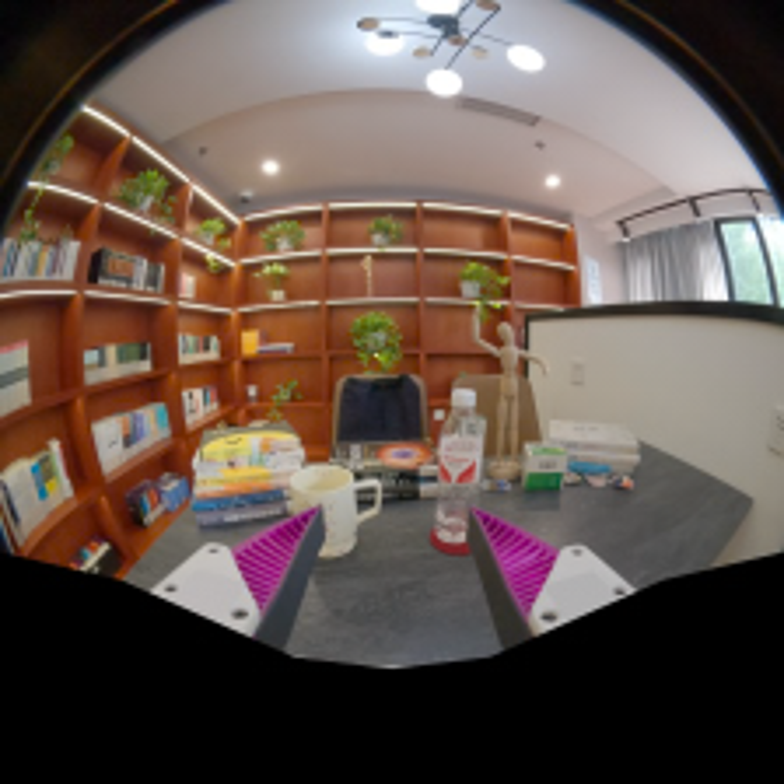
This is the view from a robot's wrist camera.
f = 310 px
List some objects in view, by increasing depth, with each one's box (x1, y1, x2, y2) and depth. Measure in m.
1. clear plastic bottle: [430, 388, 486, 553]; 0.370 m
2. white mug: [290, 466, 382, 556]; 0.425 m
3. green white box: [522, 441, 567, 490]; 0.528 m
4. wooden mannequin figure: [472, 308, 550, 480]; 0.618 m
5. book: [178, 273, 196, 298]; 1.771 m
6. green potted plant: [200, 217, 231, 248]; 1.791 m
7. green potted plant: [259, 220, 304, 252]; 2.215 m
8. green potted plant: [368, 217, 402, 248]; 2.276 m
9. green potted plant: [350, 312, 402, 371]; 2.328 m
10. green potted plant: [256, 262, 290, 301]; 2.328 m
11. green potted plant: [458, 259, 511, 322]; 2.338 m
12. wooden bookshelf: [0, 105, 581, 578]; 2.357 m
13. book: [242, 329, 259, 354]; 2.475 m
14. green potted plant: [266, 378, 304, 420]; 2.590 m

